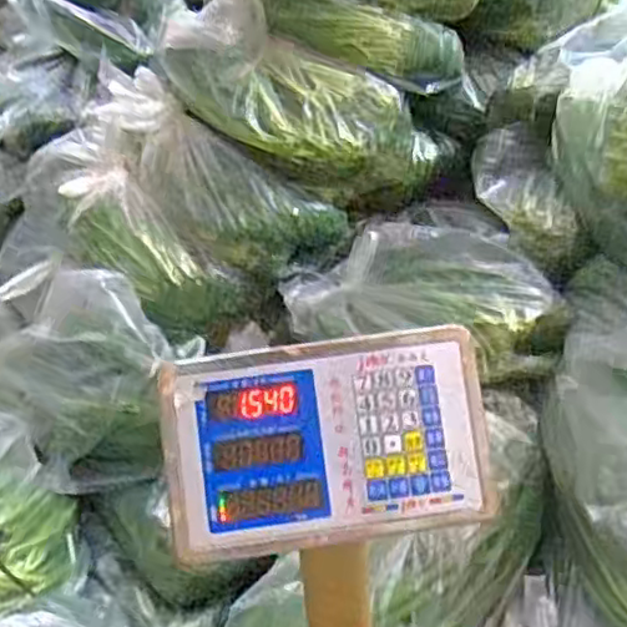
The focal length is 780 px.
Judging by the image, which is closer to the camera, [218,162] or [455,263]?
[455,263]

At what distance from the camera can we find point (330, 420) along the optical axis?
1.909 feet

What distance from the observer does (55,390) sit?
1.030 metres

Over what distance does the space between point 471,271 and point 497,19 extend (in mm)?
526

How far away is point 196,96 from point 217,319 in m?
0.362

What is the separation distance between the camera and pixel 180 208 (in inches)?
48.94

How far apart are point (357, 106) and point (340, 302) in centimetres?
32.2

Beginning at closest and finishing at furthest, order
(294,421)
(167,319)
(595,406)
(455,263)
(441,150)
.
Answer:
(294,421) → (595,406) → (455,263) → (167,319) → (441,150)

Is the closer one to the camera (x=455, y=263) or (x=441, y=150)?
(x=455, y=263)

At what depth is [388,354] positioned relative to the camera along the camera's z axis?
0.586m

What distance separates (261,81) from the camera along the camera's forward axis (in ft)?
3.978

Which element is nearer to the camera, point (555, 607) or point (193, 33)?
point (555, 607)

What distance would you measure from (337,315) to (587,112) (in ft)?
1.399

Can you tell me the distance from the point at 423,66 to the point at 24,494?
0.867 m

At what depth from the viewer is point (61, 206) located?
4.194ft

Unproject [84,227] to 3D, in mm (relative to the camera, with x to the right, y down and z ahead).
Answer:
(-366, -137, 1255)

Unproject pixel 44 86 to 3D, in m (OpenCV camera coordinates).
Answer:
(-0.561, -0.473, 1.640)

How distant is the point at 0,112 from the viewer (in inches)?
63.50

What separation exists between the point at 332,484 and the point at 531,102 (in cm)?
87.1

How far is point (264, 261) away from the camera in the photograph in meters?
1.242

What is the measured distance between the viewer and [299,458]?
0.579 meters

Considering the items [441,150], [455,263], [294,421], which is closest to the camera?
[294,421]

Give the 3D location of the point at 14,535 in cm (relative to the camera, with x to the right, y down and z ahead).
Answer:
(-31.7, 23.6, 83.4)
